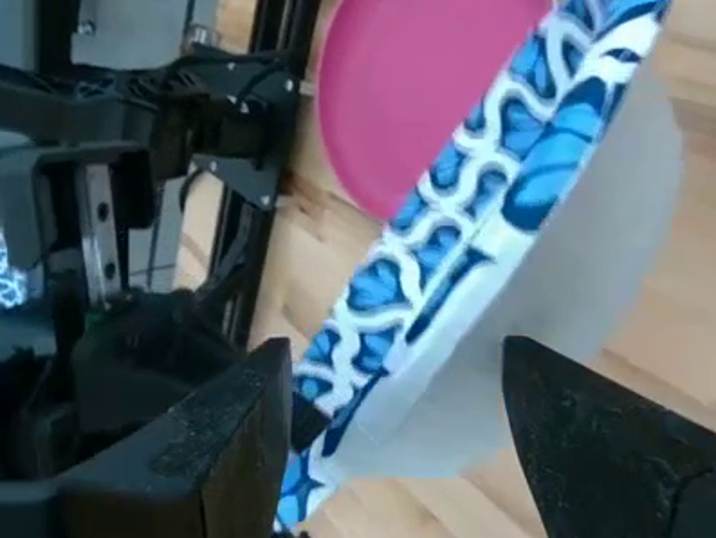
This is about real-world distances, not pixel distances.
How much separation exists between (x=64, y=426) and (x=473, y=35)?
0.329m

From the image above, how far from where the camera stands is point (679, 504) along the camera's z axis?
0.060 meters

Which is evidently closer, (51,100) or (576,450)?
(576,450)

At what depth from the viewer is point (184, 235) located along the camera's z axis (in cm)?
70.2

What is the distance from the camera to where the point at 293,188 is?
545mm

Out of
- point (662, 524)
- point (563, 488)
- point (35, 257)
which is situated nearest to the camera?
point (662, 524)

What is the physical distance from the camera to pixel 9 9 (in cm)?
73.6

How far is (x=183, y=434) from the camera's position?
68 mm

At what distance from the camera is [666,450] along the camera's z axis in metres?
0.065

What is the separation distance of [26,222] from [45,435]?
6.4 centimetres

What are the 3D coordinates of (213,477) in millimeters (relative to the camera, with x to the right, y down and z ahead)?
(-15, 22, 62)

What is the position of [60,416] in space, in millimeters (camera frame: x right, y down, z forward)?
(-90, 44, 175)

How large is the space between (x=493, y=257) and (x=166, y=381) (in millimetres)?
117

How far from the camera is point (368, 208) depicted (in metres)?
0.426

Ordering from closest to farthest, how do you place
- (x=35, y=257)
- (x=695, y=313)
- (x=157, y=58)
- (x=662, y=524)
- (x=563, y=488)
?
(x=662, y=524) → (x=563, y=488) → (x=35, y=257) → (x=695, y=313) → (x=157, y=58)

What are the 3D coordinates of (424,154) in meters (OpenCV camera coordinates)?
(0.047, -0.081, 0.411)

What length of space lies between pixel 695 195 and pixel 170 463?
0.305 metres

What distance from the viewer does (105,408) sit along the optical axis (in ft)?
0.571

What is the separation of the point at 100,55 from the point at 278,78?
3.107 m

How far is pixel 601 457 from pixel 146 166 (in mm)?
173

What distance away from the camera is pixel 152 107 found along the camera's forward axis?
442 millimetres

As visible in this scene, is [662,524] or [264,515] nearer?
[662,524]

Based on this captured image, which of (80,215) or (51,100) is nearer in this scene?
(80,215)
